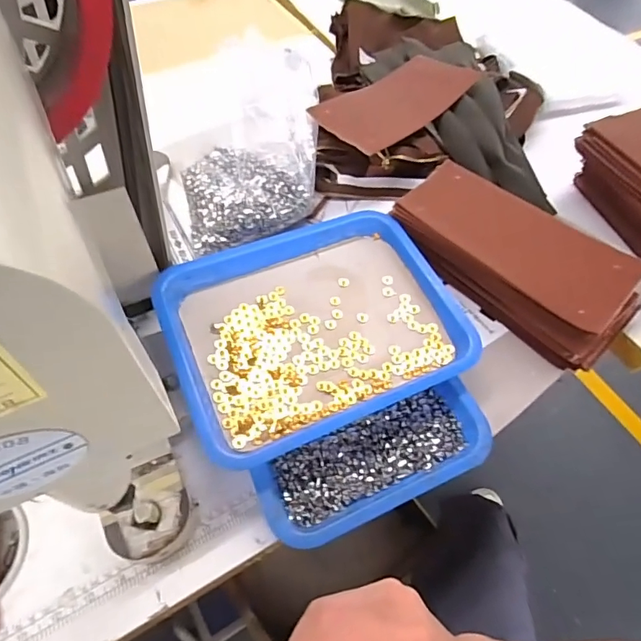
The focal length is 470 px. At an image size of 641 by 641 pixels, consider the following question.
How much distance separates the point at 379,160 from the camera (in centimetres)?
59.4

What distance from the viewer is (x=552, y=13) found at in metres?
0.912

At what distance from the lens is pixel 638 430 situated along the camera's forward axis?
1.182 meters

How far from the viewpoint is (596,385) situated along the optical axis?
1238 mm

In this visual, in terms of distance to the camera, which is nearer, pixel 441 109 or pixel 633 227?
pixel 633 227

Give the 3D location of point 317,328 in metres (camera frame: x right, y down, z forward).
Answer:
(-0.003, 0.009, 0.483)

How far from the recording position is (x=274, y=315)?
489mm

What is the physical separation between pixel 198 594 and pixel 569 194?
649mm

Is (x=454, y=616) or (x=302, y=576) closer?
(x=454, y=616)

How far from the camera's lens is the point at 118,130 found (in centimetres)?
37.1

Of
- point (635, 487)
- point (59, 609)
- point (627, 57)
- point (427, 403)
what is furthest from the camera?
point (635, 487)

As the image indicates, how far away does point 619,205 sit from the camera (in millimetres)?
561

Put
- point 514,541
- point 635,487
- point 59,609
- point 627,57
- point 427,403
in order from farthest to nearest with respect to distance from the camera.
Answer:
1. point 635,487
2. point 627,57
3. point 514,541
4. point 427,403
5. point 59,609

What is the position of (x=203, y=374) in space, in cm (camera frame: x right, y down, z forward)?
(-11.2, 5.2, 44.6)

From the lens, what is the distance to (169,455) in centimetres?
41.3

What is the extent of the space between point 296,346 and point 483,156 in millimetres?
362

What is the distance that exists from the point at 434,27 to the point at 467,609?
87.2 centimetres

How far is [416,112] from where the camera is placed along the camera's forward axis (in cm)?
63.5

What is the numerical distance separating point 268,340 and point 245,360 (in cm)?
3.1

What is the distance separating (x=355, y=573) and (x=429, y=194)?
0.663 metres

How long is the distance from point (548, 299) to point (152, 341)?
441 millimetres

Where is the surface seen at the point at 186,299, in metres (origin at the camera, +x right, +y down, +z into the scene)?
(-0.140, -0.022, 0.486)

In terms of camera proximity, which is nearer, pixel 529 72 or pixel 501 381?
pixel 501 381
